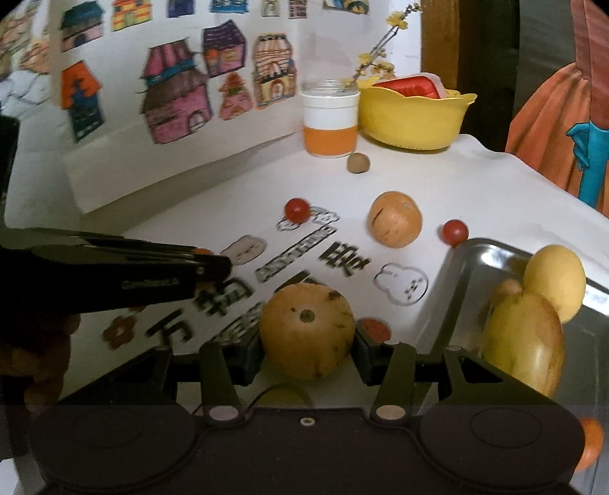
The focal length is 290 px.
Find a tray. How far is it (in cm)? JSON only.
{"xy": [480, 263], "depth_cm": 20.9}
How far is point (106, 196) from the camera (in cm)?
22.9
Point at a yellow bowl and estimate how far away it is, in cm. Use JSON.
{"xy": [411, 122], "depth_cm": 34.4}
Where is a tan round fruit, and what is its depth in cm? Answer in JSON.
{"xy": [307, 323], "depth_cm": 11.6}
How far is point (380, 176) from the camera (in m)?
0.339
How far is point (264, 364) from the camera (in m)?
0.160
